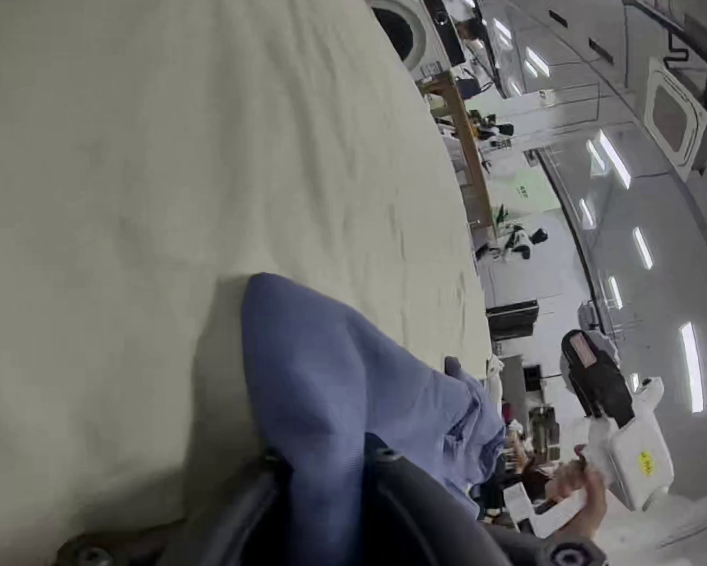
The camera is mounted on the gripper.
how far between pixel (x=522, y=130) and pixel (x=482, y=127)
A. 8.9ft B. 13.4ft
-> A. 8.9ft
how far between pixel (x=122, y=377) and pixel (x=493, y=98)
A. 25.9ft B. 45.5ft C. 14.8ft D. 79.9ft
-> A. 25.9ft
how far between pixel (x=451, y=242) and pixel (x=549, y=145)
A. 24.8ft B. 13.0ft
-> A. 24.8ft
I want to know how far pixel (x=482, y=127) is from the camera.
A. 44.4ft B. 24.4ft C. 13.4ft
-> C. 13.4ft
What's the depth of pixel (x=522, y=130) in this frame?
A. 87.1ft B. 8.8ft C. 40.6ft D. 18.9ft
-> D. 18.9ft
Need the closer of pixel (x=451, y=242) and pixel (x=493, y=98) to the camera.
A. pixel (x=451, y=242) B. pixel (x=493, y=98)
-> A. pixel (x=451, y=242)
